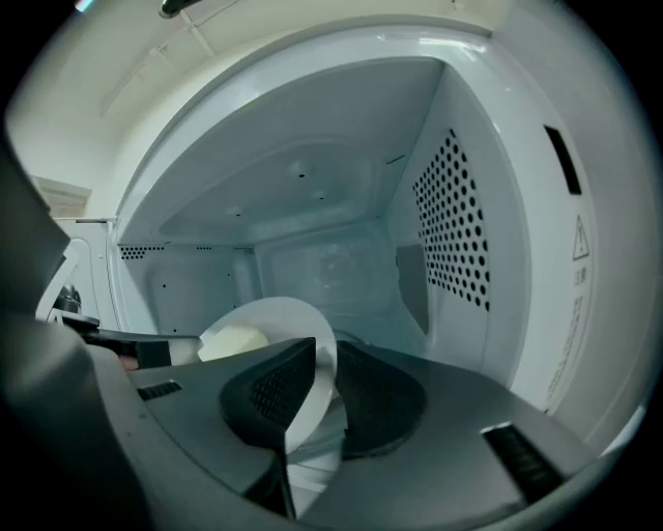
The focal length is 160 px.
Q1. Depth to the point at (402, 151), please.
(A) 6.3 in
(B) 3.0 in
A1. (B) 3.0 in

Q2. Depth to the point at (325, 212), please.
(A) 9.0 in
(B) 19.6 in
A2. (A) 9.0 in

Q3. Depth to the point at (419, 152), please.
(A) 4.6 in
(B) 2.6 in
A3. (B) 2.6 in

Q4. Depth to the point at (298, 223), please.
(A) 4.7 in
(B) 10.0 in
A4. (B) 10.0 in

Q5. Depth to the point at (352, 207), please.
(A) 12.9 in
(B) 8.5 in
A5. (B) 8.5 in

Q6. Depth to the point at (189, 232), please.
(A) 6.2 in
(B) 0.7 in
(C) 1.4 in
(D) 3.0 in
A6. (A) 6.2 in

